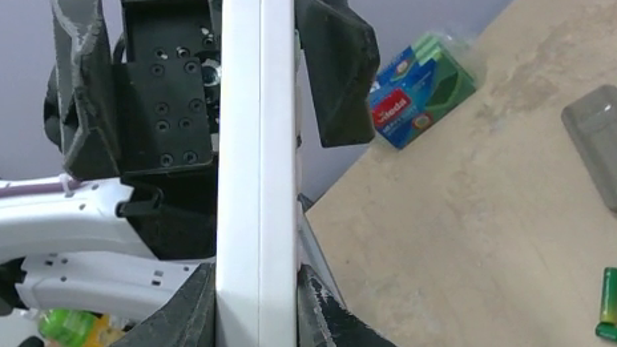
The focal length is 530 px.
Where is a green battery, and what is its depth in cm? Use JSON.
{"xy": [612, 279], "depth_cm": 37.6}
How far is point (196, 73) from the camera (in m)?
0.230
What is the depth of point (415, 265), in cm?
54.5
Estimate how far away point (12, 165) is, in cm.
73.6
